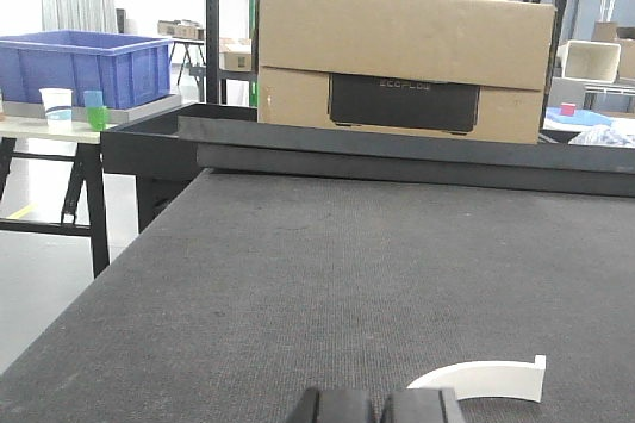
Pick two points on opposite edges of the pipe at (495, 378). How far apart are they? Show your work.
Actual size ~ 9.0 cm
Edge pixels: (415, 378), (543, 378)
Apparent size = 543 - 415 = 128 px
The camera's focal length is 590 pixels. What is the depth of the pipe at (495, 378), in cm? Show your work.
Distance from the camera = focal length * actual size / apparent size = 590 * 9.0 / 128 = 41.5 cm
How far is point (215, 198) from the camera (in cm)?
81.0
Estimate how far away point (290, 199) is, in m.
0.83
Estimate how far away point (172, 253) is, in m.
0.62
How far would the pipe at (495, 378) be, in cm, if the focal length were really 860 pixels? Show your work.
Distance from the camera = focal length * actual size / apparent size = 860 * 9.0 / 128 = 60.5 cm
